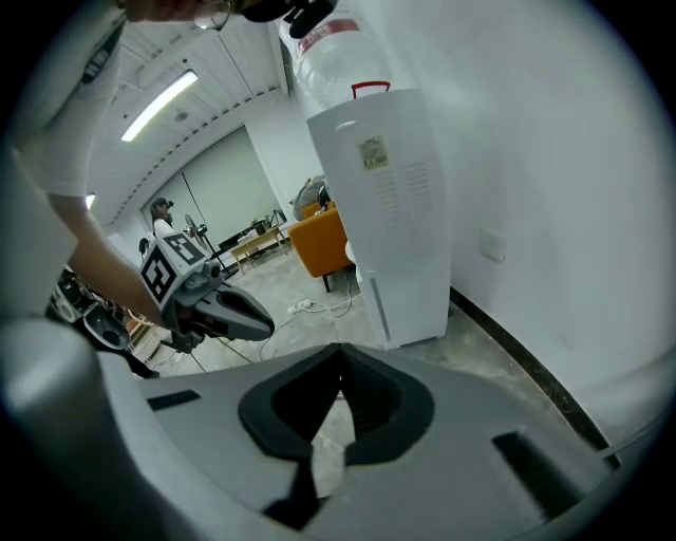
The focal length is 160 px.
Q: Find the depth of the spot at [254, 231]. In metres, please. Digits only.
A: 2.5
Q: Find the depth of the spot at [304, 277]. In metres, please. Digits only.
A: 1.5
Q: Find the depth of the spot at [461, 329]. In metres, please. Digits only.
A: 0.6
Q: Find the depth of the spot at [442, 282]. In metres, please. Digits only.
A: 0.5
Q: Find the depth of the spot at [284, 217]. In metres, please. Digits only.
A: 3.0
